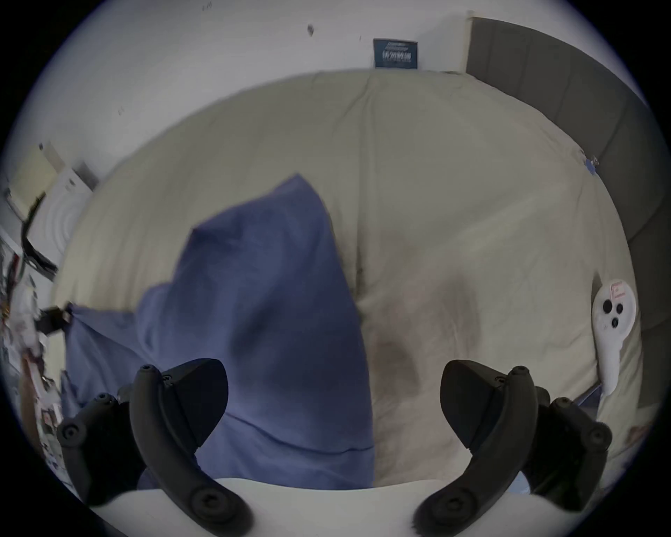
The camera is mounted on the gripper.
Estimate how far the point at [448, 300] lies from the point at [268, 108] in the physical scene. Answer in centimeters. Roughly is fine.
Approximately 38 cm.
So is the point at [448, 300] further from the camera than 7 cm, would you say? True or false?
True.
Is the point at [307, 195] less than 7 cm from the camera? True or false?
False.
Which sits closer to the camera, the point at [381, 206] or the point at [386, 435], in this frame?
The point at [386, 435].
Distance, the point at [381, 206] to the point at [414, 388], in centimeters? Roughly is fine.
Approximately 13 cm.
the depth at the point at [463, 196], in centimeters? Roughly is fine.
Approximately 15 cm.
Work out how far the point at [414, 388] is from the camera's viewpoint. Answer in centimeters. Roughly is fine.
Approximately 10 cm.
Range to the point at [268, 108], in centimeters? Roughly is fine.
Approximately 25 cm.
